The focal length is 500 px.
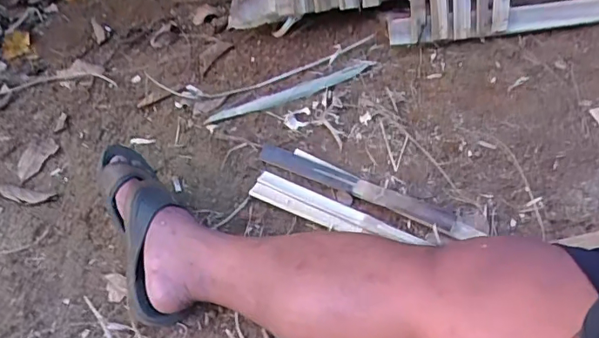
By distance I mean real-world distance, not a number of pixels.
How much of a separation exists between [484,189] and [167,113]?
1.838 feet

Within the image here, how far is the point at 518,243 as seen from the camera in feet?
1.369

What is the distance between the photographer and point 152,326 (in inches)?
25.89

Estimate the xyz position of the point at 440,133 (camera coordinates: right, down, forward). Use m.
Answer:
(0.232, -0.058, 0.822)

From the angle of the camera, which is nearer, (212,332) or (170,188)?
(212,332)

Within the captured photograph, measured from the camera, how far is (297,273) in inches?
20.49

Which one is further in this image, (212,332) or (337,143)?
(337,143)

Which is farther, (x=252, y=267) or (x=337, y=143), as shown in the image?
(x=337, y=143)

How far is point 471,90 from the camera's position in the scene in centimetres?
86.1

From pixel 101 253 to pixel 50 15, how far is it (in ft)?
2.797

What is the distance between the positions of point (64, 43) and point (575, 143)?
110.4 centimetres

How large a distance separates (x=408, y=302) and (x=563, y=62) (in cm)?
68.2

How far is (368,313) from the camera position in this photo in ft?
1.529

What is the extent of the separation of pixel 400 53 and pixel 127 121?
20.43 inches

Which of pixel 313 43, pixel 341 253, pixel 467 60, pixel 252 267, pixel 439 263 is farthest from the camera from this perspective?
pixel 313 43

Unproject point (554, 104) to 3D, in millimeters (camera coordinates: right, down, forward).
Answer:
(427, -107, 842)

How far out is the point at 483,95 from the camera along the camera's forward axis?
2.798 feet

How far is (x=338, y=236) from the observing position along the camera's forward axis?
54.7cm

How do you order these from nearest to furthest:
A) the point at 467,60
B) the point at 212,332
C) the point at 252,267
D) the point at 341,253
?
1. the point at 341,253
2. the point at 252,267
3. the point at 212,332
4. the point at 467,60

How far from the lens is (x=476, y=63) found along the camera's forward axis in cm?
91.6

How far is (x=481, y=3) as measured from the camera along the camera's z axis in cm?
95.8

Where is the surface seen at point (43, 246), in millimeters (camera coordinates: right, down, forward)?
(-386, 117, 756)

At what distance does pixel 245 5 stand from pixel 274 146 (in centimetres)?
35.3
